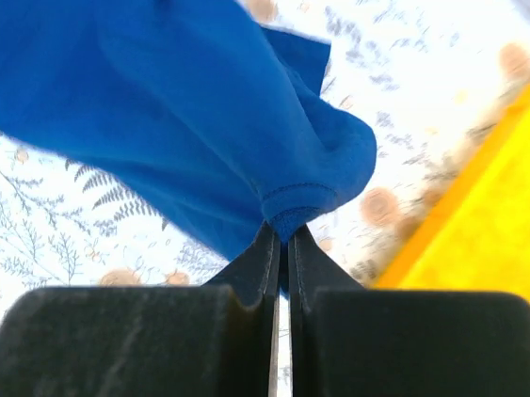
1. How far in the gripper's pointing direction does the yellow bin seen at (507, 230) lie beyond the fingertips? Use inches.
4.8 inches
2. If I wanted my jaws lined up with the blue fabric seen at (131, 68), how far would I slide sideways? Use inches.
Left 4.5 inches
3. Lateral offset, tool tip to the yellow bin seen at (507, 230)? Use inches.
Right 9.0 inches
4. How much reach is still needed along the approach axis to get level with the blue fabric seen at (131, 68)? Use inches.
5.9 inches
